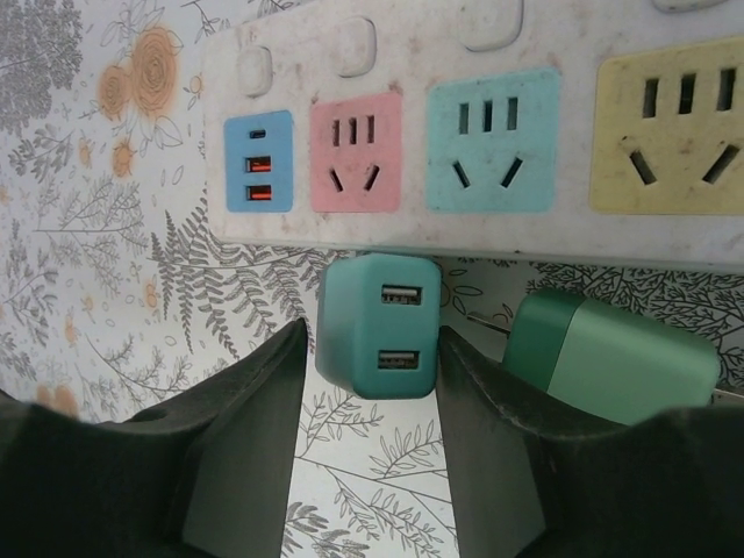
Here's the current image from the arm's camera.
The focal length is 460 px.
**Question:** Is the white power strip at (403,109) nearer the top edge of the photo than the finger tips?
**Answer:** Yep.

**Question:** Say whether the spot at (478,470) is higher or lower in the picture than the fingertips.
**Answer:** The spot at (478,470) is lower in the picture.

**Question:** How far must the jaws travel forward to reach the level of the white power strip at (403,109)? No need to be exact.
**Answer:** The white power strip at (403,109): 4 centimeters.

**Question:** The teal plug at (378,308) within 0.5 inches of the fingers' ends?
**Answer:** Nope

